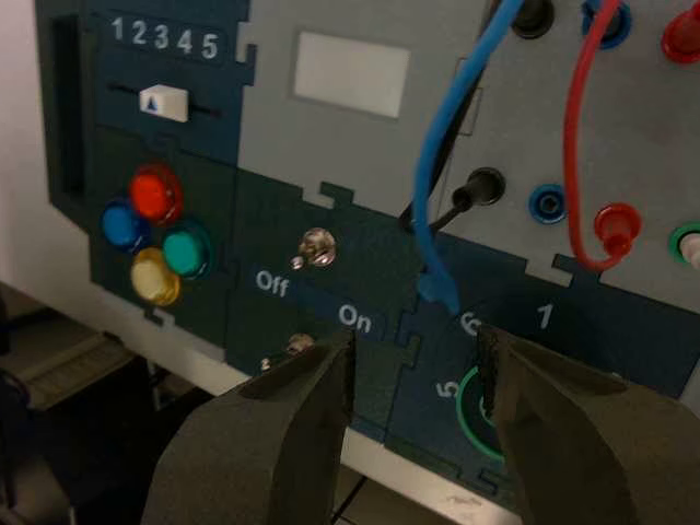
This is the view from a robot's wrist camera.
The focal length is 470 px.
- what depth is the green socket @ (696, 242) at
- 12.8 cm
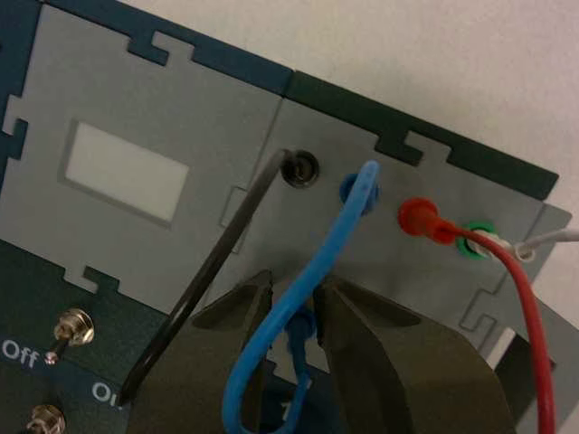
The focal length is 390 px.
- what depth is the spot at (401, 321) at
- 9.2 cm
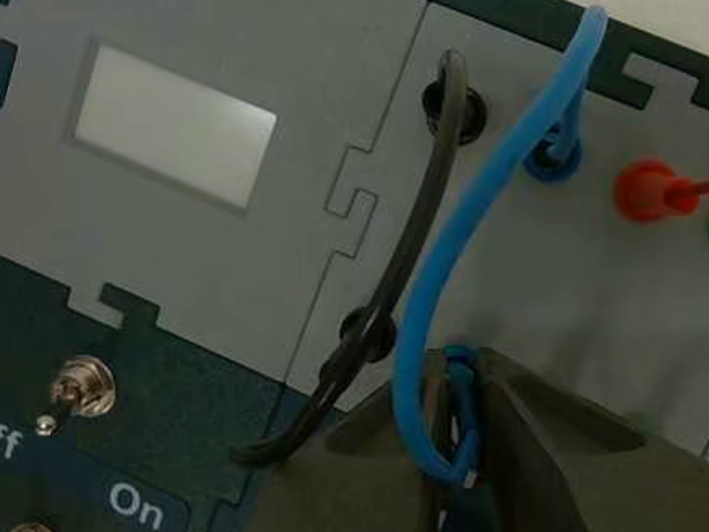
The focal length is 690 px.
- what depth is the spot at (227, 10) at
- 16.6 cm
